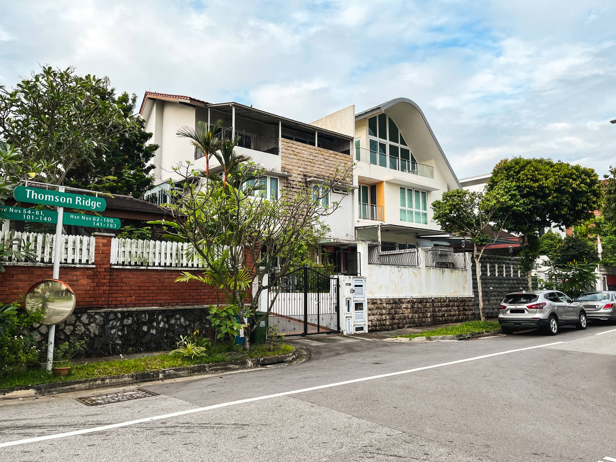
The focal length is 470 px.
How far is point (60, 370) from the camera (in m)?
8.109
